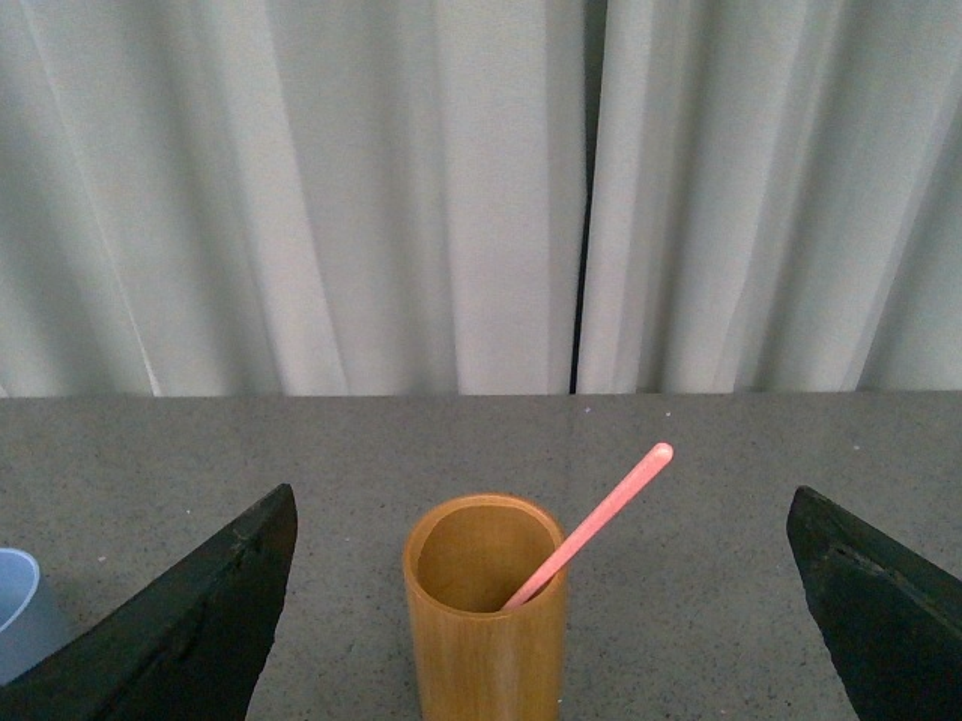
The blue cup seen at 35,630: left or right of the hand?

Left.

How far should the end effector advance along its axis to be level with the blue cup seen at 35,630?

12.8 cm.

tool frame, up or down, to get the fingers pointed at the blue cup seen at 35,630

Down.

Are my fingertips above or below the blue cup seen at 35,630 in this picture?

Above.

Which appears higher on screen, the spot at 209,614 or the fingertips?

The fingertips.

